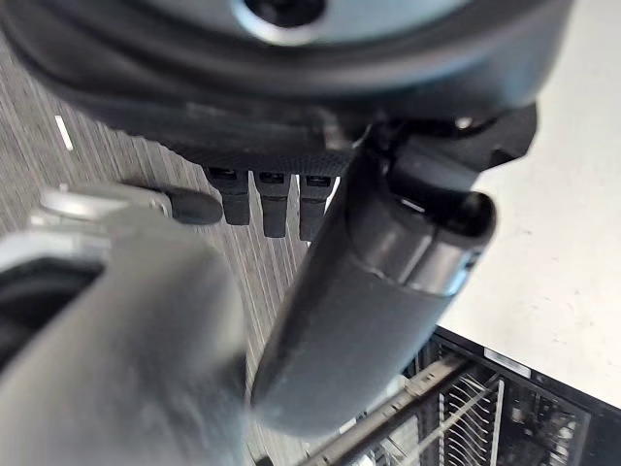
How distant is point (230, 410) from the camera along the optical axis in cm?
10.4

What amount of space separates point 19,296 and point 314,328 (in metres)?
0.09

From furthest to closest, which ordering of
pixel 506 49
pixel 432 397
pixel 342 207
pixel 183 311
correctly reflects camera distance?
1. pixel 432 397
2. pixel 183 311
3. pixel 342 207
4. pixel 506 49

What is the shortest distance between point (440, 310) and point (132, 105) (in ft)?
0.23

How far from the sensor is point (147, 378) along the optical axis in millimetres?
84

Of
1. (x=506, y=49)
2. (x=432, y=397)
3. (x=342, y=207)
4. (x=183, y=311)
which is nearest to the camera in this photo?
(x=506, y=49)

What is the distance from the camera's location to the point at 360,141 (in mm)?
61

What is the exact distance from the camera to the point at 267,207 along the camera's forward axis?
136 millimetres

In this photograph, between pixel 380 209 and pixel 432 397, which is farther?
pixel 432 397

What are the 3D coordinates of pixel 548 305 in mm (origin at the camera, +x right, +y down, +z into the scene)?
(268, 72, 350)

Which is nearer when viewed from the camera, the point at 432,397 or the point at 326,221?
the point at 326,221

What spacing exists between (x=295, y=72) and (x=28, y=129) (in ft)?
2.32

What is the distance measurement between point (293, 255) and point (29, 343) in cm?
73.6

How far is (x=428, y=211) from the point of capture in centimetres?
6.2

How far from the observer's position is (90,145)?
0.55 metres

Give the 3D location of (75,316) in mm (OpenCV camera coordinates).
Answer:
(-70, 20, 83)

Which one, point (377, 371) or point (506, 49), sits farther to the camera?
point (377, 371)

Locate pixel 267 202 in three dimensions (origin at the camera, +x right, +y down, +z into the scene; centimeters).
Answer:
(-2.5, -1.9, 13.3)

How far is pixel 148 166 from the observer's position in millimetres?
598

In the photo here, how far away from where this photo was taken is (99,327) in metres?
0.08

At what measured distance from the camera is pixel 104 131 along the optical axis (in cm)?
55.6

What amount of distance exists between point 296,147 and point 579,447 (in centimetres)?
53.6

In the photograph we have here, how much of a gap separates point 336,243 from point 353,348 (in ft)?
0.09
